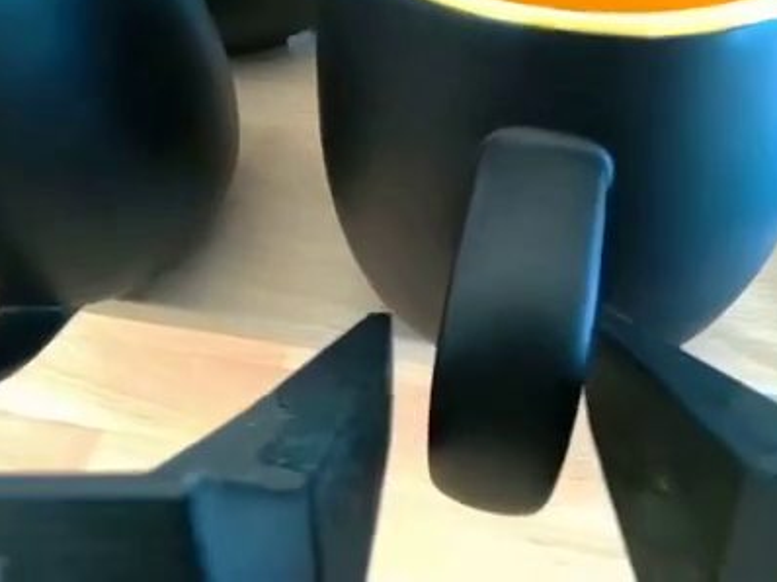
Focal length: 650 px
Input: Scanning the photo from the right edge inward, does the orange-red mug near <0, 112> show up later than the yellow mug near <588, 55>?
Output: yes
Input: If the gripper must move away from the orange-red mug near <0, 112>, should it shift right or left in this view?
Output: right
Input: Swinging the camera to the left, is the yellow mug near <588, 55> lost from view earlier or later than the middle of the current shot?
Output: earlier
